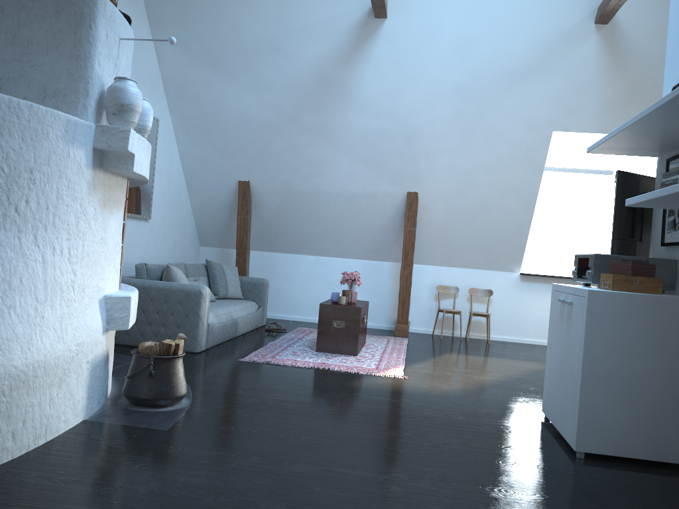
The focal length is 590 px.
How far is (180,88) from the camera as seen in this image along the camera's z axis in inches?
277

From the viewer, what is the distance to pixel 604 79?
6179 millimetres

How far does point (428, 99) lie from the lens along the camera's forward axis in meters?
6.63

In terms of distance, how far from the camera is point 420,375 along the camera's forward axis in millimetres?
5153

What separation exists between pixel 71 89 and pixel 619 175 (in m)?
3.46

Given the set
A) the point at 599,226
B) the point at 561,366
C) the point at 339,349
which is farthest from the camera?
the point at 599,226

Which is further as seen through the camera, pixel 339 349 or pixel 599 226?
pixel 599 226

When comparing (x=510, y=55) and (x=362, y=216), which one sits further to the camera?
(x=362, y=216)

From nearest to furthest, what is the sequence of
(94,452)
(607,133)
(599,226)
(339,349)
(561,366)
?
(94,452) < (561,366) < (339,349) < (607,133) < (599,226)

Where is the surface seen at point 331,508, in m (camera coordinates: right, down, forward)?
(-0.03, 1.00, 2.31)

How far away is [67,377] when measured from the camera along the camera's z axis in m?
2.94

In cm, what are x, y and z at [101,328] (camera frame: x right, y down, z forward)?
(-135, 42, 333)

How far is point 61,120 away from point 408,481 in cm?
241

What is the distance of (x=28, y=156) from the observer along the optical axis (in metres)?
2.76

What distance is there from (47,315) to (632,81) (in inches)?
235

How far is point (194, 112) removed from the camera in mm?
7204

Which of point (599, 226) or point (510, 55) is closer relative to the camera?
point (510, 55)

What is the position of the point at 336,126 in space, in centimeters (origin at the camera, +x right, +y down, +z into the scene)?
(-4, -153, 703)

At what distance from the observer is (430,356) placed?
6208mm

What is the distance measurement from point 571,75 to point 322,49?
8.75ft

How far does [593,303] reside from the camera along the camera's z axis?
3190 millimetres

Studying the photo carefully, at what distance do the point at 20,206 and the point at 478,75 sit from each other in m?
5.00

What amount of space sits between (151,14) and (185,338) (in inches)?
172
